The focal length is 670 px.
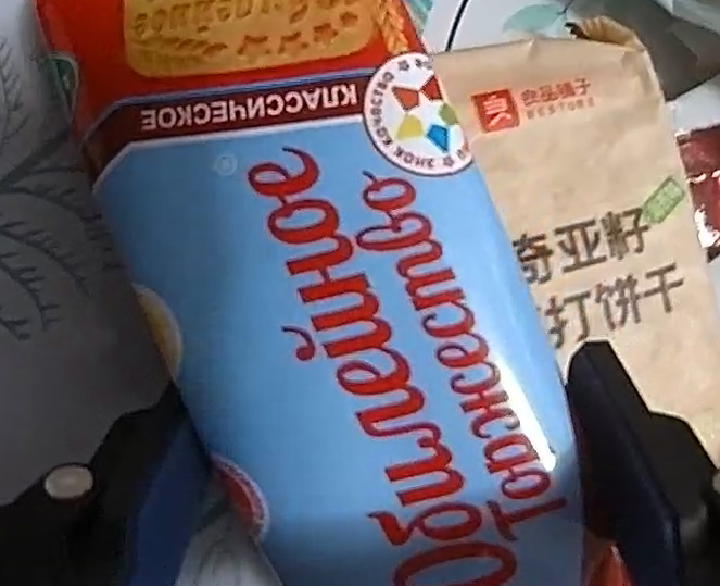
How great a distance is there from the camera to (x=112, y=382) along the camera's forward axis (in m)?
0.130

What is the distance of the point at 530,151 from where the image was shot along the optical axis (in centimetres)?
13.8

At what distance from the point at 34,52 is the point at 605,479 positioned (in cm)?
14.1

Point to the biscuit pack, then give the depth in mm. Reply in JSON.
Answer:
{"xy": [313, 254], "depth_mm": 96}

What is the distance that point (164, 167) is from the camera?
96 mm

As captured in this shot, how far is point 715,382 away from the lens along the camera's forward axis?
0.140 metres

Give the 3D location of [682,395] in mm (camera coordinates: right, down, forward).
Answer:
(73, 26, 139)

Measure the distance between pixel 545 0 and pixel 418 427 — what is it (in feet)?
0.412

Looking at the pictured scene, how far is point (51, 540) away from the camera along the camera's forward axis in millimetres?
74

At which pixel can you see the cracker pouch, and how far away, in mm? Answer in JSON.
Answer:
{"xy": [595, 213], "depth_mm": 139}

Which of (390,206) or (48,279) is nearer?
(390,206)

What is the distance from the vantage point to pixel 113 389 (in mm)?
130

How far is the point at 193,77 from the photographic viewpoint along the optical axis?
3.75 inches

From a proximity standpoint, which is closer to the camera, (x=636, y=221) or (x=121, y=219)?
(x=121, y=219)

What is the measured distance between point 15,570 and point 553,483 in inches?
3.03

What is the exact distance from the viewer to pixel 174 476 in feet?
0.310

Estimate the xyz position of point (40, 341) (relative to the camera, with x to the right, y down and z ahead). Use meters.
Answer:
(-0.066, 0.012, 0.127)

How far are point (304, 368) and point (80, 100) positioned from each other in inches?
2.21
